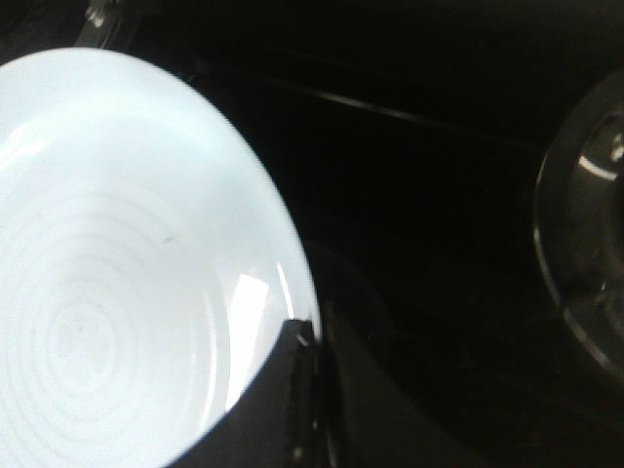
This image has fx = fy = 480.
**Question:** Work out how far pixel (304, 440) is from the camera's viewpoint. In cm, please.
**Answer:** 6.9 centimeters.

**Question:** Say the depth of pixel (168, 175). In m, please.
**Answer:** 0.141 meters.

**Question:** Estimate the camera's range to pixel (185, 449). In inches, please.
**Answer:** 5.3 inches.

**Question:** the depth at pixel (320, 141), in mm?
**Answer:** 256 millimeters.

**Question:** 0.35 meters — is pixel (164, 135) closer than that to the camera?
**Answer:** Yes.

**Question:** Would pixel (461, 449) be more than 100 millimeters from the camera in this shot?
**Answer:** No.

